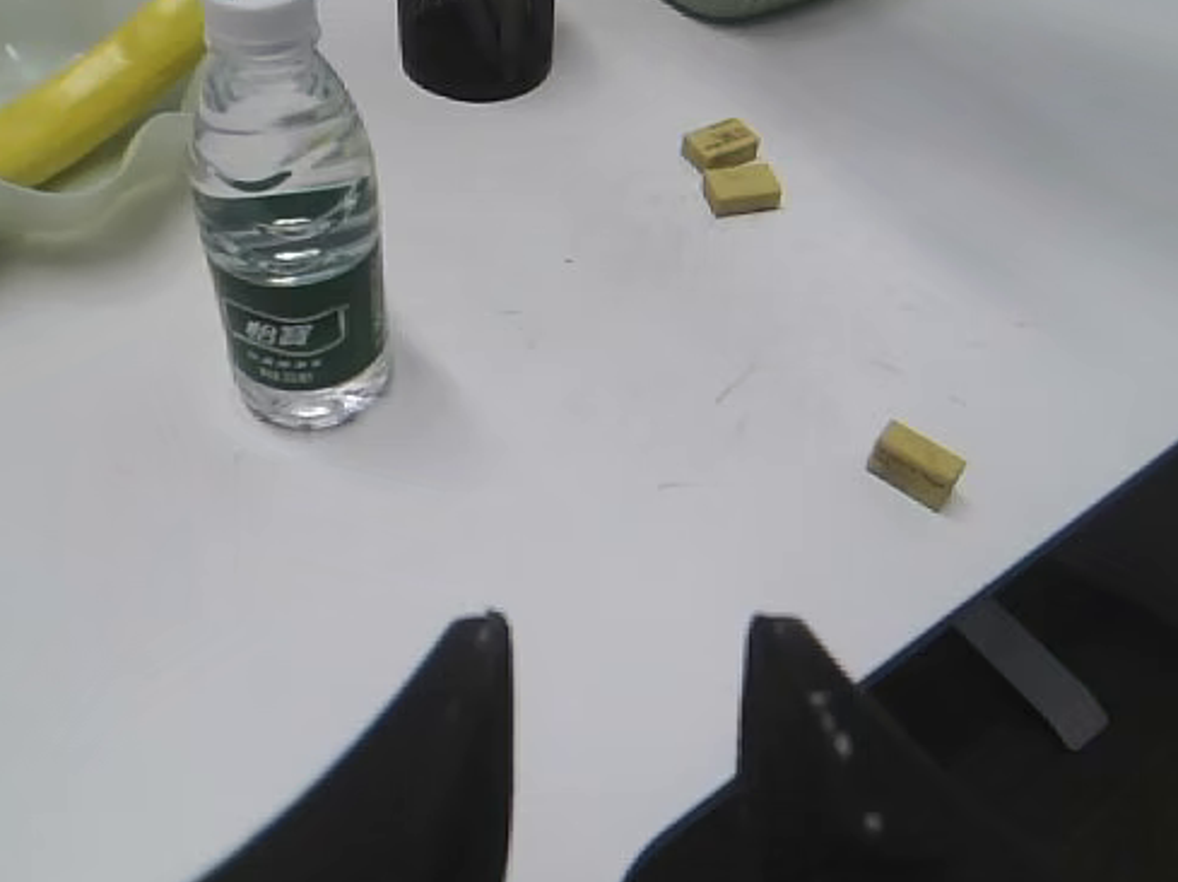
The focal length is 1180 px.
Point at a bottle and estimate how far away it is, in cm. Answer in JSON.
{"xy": [280, 160], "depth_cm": 35.0}
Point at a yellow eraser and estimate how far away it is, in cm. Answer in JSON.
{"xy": [906, 461], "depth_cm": 43.5}
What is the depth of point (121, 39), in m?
0.505
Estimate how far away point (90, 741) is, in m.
0.357
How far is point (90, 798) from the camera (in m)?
0.346
